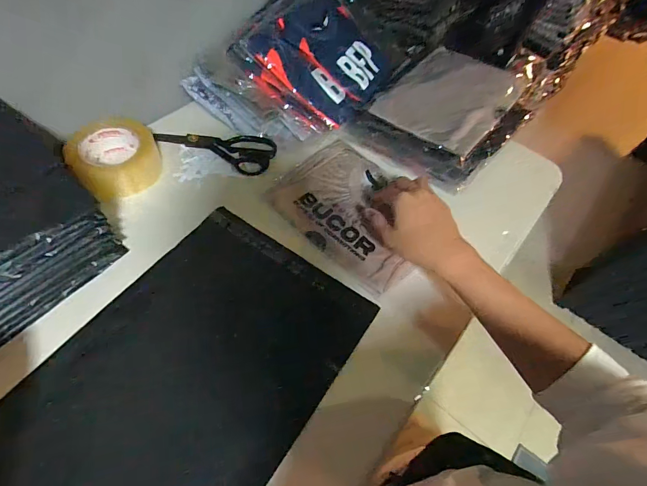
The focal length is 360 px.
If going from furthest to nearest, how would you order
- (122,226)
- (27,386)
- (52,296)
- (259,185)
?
(259,185), (122,226), (52,296), (27,386)

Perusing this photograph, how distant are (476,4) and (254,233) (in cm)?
70.4

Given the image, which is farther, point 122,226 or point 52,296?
point 122,226

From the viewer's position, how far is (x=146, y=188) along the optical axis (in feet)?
1.764

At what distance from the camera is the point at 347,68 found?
0.592 m

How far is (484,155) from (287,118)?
32.1cm

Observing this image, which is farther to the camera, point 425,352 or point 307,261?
point 307,261

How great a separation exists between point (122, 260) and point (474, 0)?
0.857 metres

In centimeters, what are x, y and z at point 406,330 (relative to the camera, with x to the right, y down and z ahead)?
(10.2, 10.7, 44.3)

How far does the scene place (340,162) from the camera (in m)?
0.602

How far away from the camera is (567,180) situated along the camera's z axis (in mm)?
1756

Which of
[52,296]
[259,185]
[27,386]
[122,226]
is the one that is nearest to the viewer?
[27,386]

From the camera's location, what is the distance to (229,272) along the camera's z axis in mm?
480

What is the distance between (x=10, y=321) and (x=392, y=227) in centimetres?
46.1

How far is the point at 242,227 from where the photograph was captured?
20.69 inches

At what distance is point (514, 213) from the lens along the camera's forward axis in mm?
530

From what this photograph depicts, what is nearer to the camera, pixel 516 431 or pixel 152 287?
pixel 152 287

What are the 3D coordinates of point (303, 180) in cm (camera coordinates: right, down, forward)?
(-3.3, -10.1, 58.2)

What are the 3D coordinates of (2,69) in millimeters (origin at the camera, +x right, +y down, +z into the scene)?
(-399, -215, 447)

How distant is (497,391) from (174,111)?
1.150 m

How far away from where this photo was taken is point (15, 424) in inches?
14.61

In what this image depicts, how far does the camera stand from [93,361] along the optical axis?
1.347 ft

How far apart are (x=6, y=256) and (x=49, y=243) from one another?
0.039m
